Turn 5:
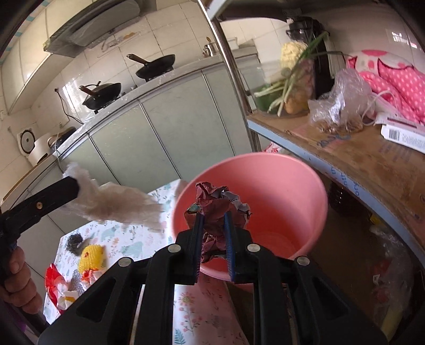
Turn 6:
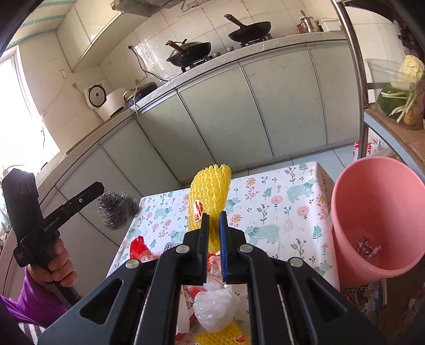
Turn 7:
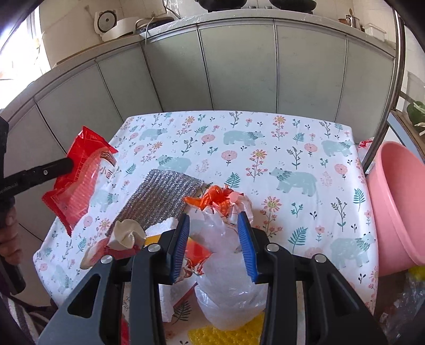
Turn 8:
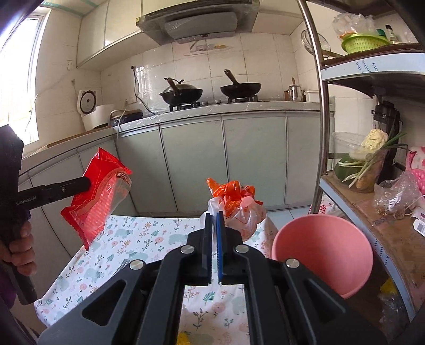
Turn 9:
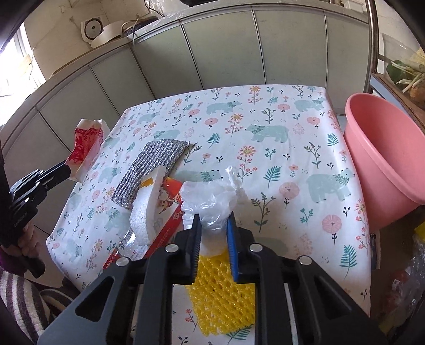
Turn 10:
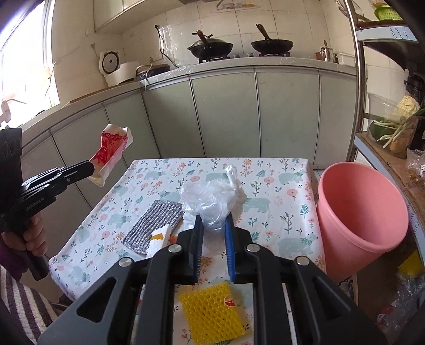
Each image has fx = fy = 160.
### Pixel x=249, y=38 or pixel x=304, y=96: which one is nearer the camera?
pixel x=304, y=96

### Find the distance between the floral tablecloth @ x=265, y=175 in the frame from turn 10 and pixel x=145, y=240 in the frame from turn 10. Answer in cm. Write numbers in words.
twenty-eight centimetres

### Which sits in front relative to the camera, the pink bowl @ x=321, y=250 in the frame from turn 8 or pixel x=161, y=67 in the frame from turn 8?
the pink bowl @ x=321, y=250 in the frame from turn 8

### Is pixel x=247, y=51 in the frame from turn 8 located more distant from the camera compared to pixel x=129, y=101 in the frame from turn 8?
no

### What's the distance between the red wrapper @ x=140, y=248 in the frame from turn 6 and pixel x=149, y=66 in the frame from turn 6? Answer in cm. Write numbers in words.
one hundred sixty-one centimetres

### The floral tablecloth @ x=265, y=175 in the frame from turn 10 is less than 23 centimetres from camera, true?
no

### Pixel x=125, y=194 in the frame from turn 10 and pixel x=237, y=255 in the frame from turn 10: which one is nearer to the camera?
pixel x=237, y=255 in the frame from turn 10

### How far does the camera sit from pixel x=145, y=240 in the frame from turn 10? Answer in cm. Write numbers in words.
twenty-five centimetres

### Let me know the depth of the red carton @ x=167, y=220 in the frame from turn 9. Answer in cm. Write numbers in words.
fifteen centimetres

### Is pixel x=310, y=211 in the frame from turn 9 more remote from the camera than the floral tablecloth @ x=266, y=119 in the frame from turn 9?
no

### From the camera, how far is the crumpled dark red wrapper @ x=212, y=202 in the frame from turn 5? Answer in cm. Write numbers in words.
thirteen centimetres

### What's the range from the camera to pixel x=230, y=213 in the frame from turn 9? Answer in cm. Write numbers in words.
eleven centimetres

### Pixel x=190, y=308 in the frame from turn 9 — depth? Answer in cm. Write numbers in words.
eleven centimetres

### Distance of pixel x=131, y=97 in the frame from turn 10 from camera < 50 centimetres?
no

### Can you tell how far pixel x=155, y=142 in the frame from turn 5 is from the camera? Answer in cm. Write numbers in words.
ninety-four centimetres

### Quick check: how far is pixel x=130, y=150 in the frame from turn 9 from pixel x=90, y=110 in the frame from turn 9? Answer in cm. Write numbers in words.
fifty-nine centimetres

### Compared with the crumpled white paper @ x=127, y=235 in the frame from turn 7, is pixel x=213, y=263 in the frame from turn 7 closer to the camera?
yes

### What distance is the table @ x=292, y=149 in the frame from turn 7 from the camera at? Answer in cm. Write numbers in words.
twenty-three centimetres

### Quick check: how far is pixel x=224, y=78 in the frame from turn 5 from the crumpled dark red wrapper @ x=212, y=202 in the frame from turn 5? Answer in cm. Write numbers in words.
ninety-three centimetres

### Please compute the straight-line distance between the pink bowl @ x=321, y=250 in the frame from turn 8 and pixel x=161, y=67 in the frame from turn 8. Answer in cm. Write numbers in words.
one hundred seventy-seven centimetres

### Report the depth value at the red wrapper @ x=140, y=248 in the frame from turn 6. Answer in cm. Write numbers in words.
twenty-eight centimetres

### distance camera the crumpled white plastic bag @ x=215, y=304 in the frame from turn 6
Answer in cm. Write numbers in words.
sixteen centimetres

